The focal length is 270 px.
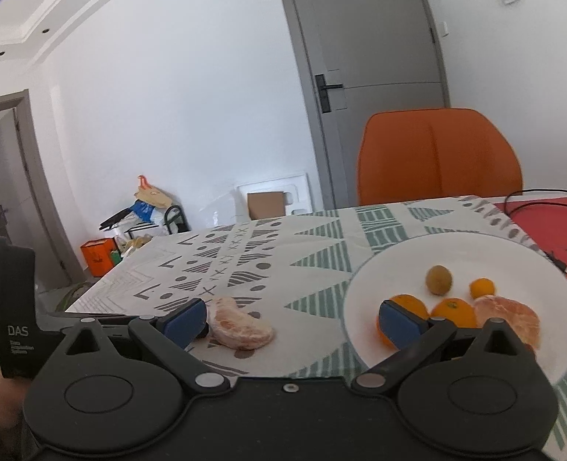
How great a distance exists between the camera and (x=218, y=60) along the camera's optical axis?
1451 mm

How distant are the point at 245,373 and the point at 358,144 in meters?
1.541

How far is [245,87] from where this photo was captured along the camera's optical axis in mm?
1507

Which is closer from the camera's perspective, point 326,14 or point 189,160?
point 326,14

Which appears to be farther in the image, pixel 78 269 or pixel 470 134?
pixel 78 269

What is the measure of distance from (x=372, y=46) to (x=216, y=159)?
3.956ft

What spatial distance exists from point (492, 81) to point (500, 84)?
6.1cm

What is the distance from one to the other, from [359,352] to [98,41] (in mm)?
2609

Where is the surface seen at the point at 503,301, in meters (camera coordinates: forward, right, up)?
(0.162, 0.176, -0.056)

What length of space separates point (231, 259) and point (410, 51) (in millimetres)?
1601

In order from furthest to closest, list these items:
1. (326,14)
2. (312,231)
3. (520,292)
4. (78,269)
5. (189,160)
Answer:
(78,269) > (189,160) > (326,14) > (312,231) > (520,292)

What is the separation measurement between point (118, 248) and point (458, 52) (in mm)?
2664

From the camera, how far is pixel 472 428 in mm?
33

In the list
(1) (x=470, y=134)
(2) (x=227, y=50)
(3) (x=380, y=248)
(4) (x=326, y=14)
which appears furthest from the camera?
(2) (x=227, y=50)

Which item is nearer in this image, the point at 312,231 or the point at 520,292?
the point at 520,292

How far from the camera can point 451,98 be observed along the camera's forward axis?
1.269 m

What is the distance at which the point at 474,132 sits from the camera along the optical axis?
0.580 meters

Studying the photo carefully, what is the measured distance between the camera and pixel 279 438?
0.129ft

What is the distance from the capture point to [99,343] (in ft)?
0.208

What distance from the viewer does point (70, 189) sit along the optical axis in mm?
2053

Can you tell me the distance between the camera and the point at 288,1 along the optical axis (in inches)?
47.87

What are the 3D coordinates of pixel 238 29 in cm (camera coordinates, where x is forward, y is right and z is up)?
(134.7, -28.8, 124.1)

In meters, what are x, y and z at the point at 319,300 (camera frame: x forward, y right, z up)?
(0.265, 0.036, -0.069)
